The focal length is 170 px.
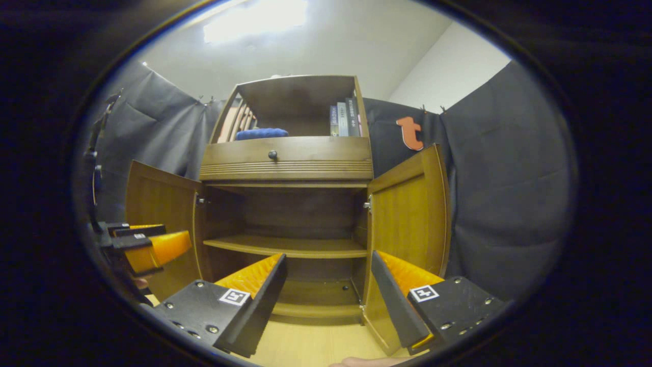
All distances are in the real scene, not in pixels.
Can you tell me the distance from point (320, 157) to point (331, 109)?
37.5 cm

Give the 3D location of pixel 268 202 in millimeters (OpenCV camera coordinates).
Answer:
(-287, 81, 766)

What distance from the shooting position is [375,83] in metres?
2.026

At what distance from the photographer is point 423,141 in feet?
3.065

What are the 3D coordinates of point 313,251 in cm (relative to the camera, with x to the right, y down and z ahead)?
(-4.1, 21.9, 45.8)

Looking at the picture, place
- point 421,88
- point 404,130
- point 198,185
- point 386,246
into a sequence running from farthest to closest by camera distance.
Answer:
point 421,88 > point 404,130 > point 198,185 > point 386,246

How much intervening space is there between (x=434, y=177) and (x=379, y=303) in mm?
366

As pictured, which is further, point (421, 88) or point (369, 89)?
point (369, 89)

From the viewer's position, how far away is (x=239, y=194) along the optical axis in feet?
2.327

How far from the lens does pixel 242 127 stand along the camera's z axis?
728 millimetres

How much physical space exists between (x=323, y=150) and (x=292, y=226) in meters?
0.478

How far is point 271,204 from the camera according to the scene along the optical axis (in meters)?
0.766

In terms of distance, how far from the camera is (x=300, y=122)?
892mm

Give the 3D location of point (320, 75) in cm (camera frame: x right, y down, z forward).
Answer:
(-3.2, -58.9, 58.7)

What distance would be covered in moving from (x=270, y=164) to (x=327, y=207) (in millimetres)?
422

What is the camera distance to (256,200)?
0.761 metres

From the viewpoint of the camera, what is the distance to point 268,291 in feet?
0.280

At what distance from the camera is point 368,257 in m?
0.406

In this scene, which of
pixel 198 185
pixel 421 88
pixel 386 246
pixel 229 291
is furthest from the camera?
pixel 421 88

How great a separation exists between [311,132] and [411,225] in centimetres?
81.9

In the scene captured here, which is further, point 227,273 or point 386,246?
point 227,273

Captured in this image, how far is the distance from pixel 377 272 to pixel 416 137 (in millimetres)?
1098

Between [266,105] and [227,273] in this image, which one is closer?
[227,273]
